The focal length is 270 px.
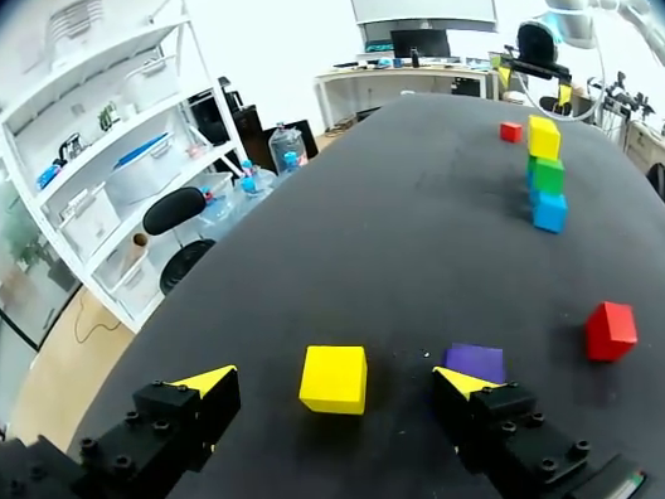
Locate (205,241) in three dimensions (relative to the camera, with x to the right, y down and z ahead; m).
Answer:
(-0.539, -0.044, 1.044)

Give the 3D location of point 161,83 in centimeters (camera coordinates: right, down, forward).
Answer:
(-85.8, -87.2, 94.5)

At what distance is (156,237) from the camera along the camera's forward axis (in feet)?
3.913

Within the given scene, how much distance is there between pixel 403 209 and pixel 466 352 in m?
0.174

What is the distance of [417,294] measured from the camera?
0.598ft

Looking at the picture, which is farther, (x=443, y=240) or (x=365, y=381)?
(x=443, y=240)

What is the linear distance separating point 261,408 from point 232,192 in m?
1.312

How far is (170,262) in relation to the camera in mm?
1004

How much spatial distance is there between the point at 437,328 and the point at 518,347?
0.192 ft

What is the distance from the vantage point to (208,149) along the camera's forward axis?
146.4cm

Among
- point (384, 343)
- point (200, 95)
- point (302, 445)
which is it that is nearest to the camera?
point (302, 445)

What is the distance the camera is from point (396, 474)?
9.6 centimetres

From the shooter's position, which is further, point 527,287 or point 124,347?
point 124,347

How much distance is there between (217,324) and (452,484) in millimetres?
202

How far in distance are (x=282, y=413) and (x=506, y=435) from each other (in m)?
0.127

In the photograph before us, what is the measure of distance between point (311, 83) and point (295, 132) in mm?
1080

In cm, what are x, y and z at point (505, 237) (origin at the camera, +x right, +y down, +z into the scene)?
(15.7, -1.4, 20.5)

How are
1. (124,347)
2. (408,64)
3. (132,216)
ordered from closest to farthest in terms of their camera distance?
(132,216) → (124,347) → (408,64)

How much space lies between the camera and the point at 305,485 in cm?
9.9

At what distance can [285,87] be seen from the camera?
7.558 feet

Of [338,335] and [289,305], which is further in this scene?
[289,305]

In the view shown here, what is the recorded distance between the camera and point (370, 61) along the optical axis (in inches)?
93.72

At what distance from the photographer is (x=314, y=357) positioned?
13.1 cm
